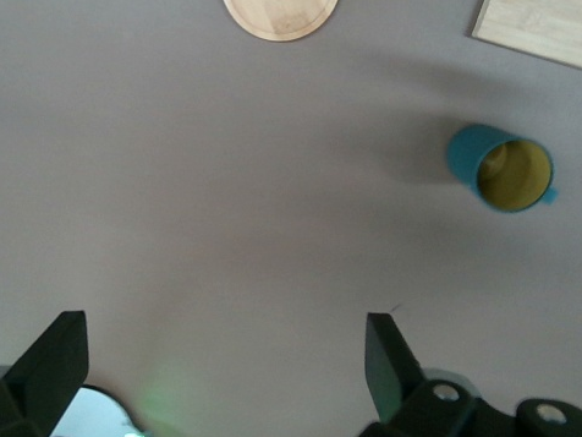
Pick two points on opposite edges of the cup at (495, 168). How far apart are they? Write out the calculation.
Real size: about 12.0 cm
Edges: (447, 152), (554, 189)
Apparent size = sqrt((554 - 447)^2 + (189 - 152)^2) = 113 px
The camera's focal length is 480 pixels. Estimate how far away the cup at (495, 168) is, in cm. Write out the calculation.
Distance = focal length * real size / apparent size = 480 * 12.0 / 113 = 51.0 cm
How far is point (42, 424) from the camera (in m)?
0.125
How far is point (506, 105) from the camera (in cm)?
56.8
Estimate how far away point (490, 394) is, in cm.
66.6
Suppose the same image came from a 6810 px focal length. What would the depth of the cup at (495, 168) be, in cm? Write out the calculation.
Distance = focal length * real size / apparent size = 6810 * 12.0 / 113 = 723.2 cm
